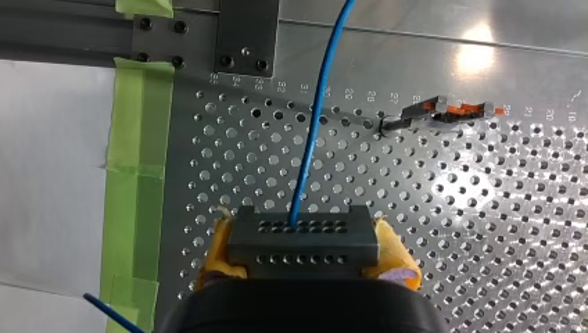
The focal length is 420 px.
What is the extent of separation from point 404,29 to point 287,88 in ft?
0.373

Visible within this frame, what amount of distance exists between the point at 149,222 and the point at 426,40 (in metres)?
0.293

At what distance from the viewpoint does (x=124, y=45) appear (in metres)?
0.369

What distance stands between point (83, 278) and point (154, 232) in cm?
7.6

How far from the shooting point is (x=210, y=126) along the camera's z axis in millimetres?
369

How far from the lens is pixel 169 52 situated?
36.4cm

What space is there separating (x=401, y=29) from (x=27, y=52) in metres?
0.330

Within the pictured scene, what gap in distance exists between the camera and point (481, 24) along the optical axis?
1.205 feet

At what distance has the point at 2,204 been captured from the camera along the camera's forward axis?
37.1 centimetres

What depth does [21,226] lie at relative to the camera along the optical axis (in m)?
0.373

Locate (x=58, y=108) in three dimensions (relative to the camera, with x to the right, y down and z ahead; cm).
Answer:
(-20.7, -6.1, 36.6)

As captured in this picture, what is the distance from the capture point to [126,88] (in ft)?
1.200

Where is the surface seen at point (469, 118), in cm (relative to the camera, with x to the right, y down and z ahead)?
(9.4, -3.2, 22.7)

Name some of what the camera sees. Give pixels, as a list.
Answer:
- blue cable (315, 125)
- grey connector block (303, 229)

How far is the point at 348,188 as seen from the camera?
37.4 centimetres
